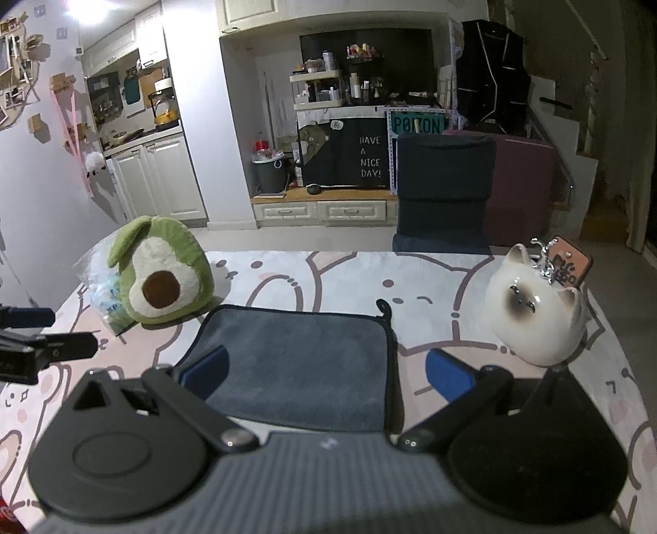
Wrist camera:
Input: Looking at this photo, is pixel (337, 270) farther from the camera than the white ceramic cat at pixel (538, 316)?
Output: yes
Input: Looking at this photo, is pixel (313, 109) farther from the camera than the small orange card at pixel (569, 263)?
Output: yes
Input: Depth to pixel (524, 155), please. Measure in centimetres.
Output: It's roughly 139.8 centimetres from the lens.
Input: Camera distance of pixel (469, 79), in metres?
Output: Roughly 1.365 metres from the viewpoint.
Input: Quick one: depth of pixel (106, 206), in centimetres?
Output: Estimated at 99.7 centimetres.
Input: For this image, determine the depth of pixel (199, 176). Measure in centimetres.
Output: Approximately 213.9 centimetres.
